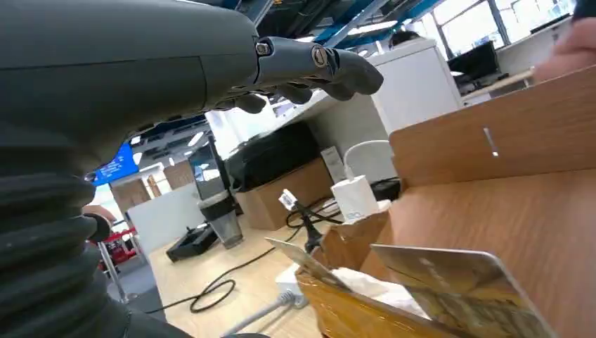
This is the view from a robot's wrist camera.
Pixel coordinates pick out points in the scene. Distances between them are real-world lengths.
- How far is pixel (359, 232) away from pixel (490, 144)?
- roughly 13.3 cm
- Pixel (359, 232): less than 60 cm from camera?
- yes
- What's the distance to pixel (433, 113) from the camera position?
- roughly 52.5 cm
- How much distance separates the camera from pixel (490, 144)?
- roughly 23.0 cm
